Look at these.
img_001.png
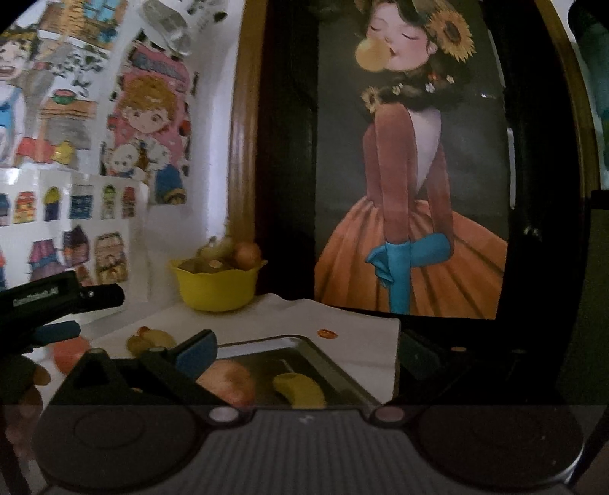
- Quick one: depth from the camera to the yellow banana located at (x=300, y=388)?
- ~28.8 centimeters.
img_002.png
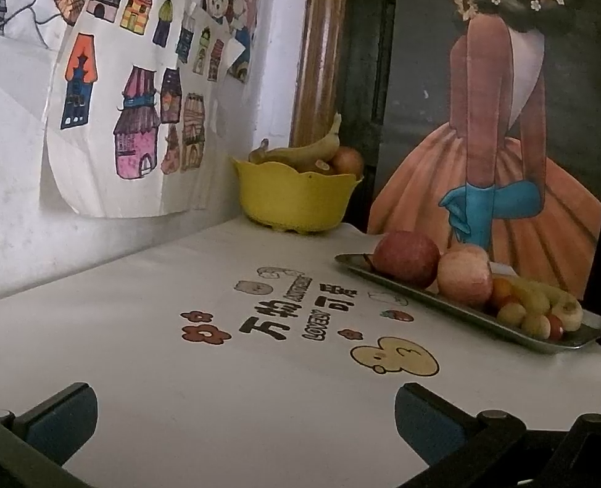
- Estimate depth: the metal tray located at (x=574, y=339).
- ~35.8 centimeters.
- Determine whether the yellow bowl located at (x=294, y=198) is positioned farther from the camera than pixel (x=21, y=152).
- Yep.
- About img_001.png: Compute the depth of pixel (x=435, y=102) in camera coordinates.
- ~68.7 centimeters.
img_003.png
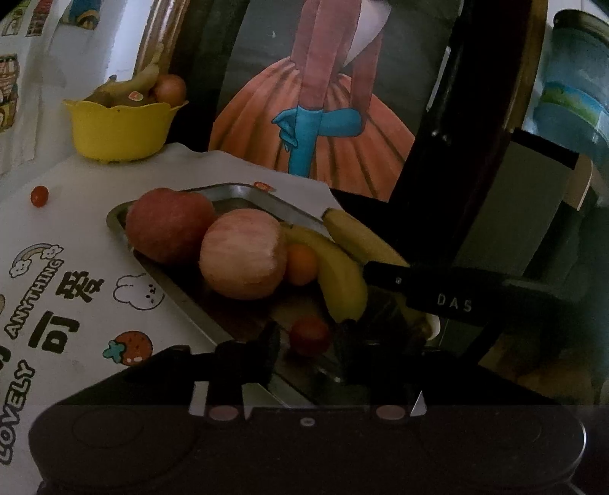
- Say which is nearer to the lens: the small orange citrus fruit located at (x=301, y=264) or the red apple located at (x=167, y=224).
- The red apple.
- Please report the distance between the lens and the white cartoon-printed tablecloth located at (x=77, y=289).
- ~15.6 centimeters.
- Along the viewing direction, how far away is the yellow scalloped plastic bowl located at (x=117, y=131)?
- ~30.8 centimeters.
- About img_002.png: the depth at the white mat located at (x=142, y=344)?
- ~25.1 centimeters.
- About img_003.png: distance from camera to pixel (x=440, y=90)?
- ~72.8 centimeters.
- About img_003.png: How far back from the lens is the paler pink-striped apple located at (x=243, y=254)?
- ~16.8 centimeters.
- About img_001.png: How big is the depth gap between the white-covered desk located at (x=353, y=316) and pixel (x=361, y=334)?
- ~8.6 centimeters.
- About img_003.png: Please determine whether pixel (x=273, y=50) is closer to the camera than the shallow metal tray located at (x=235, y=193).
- Nope.
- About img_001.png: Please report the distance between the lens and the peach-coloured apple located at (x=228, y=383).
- ~24.8 centimeters.
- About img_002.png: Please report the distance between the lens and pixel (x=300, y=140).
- ~86.2 centimeters.
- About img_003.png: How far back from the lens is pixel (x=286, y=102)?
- ~69.4 centimeters.
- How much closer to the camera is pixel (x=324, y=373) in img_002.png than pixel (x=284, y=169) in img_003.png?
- 54.7 centimeters.
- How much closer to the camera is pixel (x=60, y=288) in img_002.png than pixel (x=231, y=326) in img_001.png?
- 21.2 centimeters.
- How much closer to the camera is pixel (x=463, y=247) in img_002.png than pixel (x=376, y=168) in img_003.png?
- 41.9 centimeters.
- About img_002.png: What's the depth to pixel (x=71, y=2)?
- ~28.9 centimeters.
